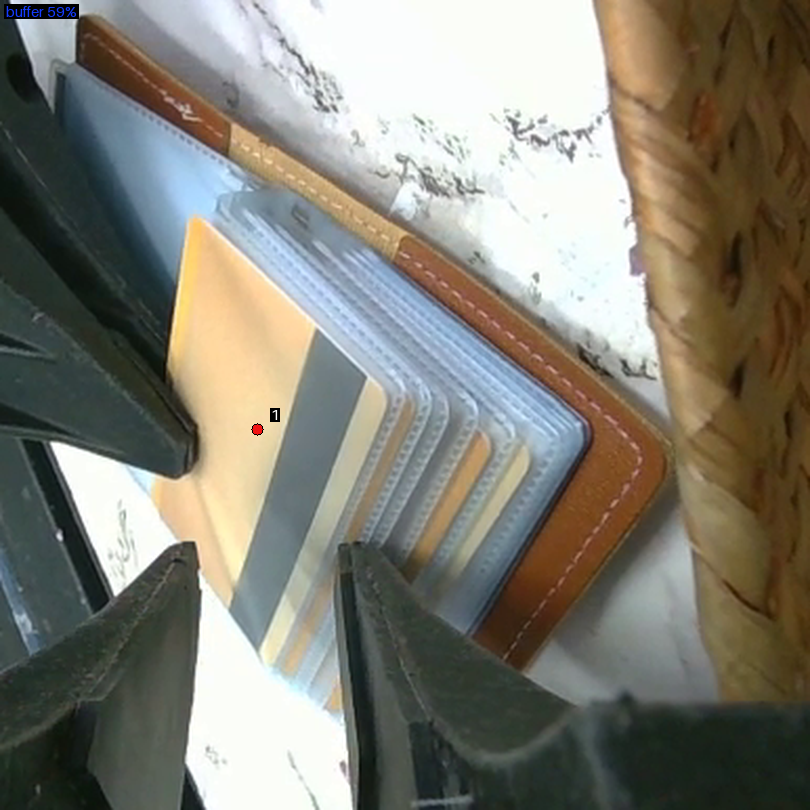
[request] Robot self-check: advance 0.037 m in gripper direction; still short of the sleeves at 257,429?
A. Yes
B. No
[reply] B.
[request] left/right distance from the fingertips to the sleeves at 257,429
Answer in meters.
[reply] left by 0.003 m
